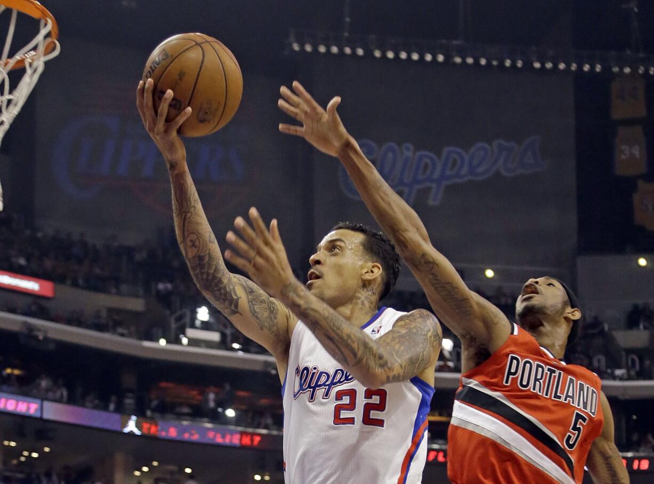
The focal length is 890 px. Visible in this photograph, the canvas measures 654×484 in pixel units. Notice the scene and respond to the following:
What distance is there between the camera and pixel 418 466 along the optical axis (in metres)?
3.23

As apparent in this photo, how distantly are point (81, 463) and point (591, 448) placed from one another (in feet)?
55.2

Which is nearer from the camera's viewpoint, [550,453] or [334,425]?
[334,425]

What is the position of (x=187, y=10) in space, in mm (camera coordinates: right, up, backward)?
(-3542, 5865, -22719)

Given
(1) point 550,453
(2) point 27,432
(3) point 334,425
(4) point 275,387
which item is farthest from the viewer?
(4) point 275,387

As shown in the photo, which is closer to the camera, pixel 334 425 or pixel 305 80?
pixel 334 425

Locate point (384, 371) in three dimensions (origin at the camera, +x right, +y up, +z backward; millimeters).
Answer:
(182, -407, -2820)

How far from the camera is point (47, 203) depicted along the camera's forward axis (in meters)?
22.3

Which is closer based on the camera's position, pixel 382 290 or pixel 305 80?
pixel 382 290

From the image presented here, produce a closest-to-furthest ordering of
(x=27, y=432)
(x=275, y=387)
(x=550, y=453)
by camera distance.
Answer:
1. (x=550, y=453)
2. (x=27, y=432)
3. (x=275, y=387)

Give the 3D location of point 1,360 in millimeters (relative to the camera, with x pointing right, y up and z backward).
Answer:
(-7057, -2578, -19391)

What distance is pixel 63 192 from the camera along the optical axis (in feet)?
74.0

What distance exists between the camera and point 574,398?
403cm

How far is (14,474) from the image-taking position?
1773 cm

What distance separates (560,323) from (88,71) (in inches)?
817

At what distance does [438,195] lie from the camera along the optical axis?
2352cm

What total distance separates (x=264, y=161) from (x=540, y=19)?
8.11 m

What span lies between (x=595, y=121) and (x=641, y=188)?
2170 millimetres

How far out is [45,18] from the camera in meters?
6.88

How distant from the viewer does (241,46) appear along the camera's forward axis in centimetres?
2375

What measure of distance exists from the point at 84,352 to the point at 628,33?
15.5 meters

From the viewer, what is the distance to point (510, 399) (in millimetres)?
3891

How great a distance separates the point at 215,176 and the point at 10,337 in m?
6.84
